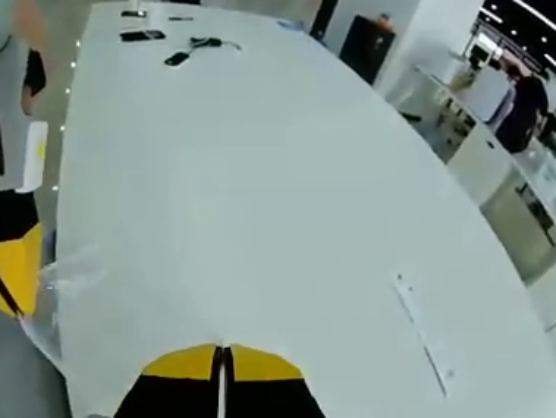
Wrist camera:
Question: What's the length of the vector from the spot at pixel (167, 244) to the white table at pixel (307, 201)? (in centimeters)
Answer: 29.8cm

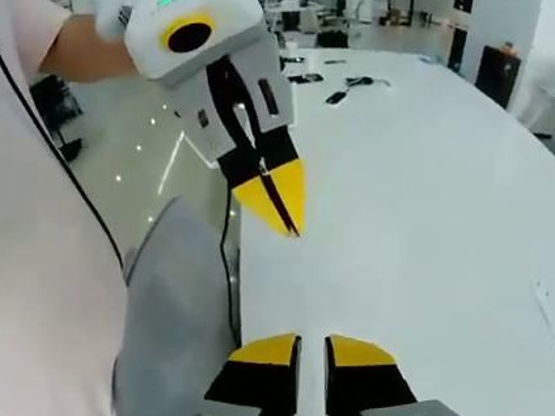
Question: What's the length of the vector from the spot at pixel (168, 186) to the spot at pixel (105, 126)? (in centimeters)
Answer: 209.0cm

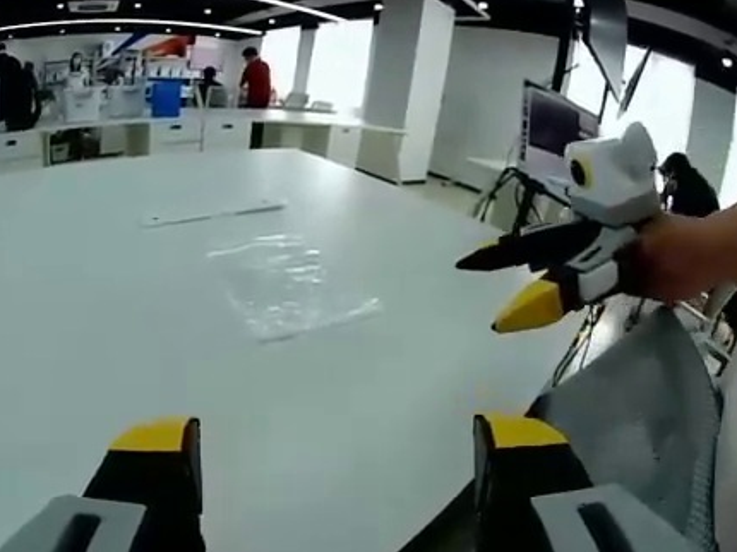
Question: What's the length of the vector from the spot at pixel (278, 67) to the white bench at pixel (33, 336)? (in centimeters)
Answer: 666.7cm

